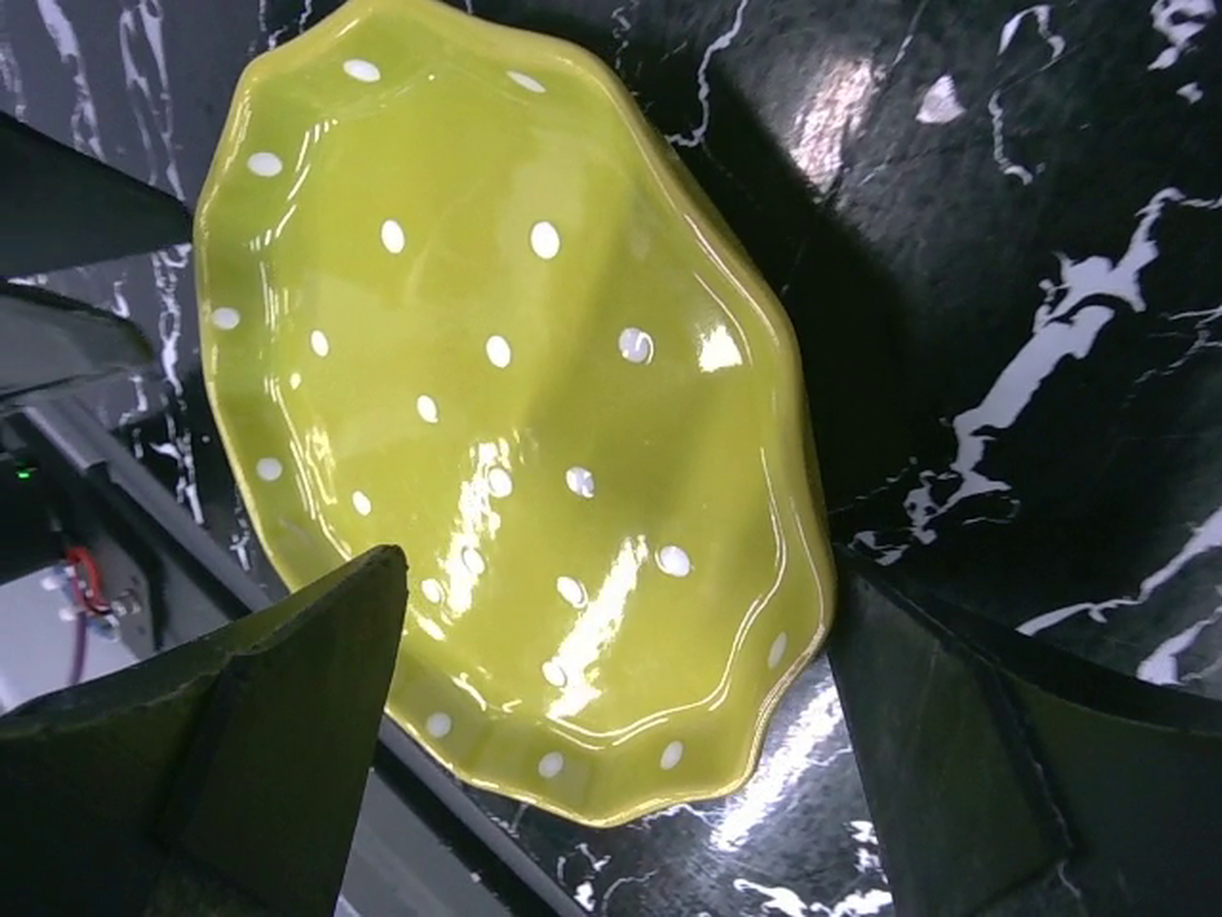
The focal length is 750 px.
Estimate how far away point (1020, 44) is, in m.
0.10
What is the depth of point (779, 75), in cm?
12.4
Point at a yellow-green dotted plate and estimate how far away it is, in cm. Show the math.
Pixel: (499, 354)
Edges: (262, 58), (753, 759)
Size in the image = sqrt((753 - 262)^2 + (759 - 58)^2) = 856 px
True size: about 18.1 cm
Distance from the camera = focal length * true size / size in the image = 750 * 18.1 / 856 = 15.9 cm
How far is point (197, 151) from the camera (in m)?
0.23
